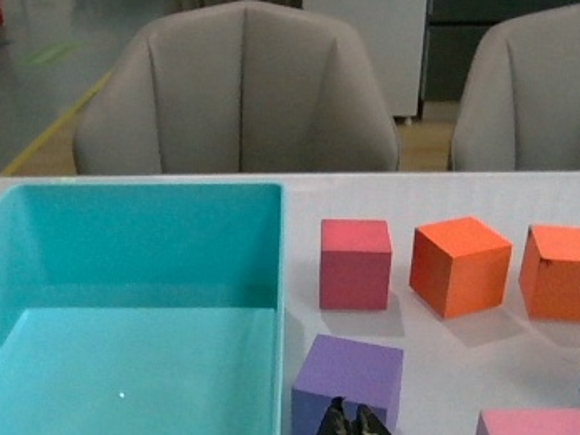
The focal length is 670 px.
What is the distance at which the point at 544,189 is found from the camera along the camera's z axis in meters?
0.818

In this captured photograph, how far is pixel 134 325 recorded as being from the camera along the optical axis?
55.2cm

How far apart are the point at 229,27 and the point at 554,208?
55.9 centimetres

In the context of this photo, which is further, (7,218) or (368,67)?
(368,67)

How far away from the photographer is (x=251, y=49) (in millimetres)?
1046

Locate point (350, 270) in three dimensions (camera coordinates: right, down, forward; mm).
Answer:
(49, 44, 551)

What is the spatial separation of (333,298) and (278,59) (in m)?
0.561

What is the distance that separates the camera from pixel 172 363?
50.6cm

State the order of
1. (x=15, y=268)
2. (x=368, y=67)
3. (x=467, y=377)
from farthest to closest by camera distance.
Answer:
(x=368, y=67), (x=15, y=268), (x=467, y=377)

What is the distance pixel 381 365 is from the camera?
16.03 inches

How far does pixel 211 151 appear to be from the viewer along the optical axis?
106.8 cm

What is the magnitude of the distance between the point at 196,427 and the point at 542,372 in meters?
0.261

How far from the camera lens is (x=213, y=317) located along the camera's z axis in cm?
56.3

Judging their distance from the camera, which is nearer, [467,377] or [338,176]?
[467,377]

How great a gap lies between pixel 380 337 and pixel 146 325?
194mm

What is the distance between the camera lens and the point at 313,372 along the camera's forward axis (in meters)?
0.401

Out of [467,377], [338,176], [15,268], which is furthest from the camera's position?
[338,176]

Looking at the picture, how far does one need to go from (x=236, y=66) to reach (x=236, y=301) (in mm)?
563

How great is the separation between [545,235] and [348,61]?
515 millimetres

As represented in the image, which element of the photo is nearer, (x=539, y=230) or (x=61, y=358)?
(x=61, y=358)

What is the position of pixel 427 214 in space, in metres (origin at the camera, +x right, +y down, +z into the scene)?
(0.153, -0.002, 0.755)

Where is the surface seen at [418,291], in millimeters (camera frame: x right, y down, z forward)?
(113, 66, 590)

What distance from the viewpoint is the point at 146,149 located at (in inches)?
40.57
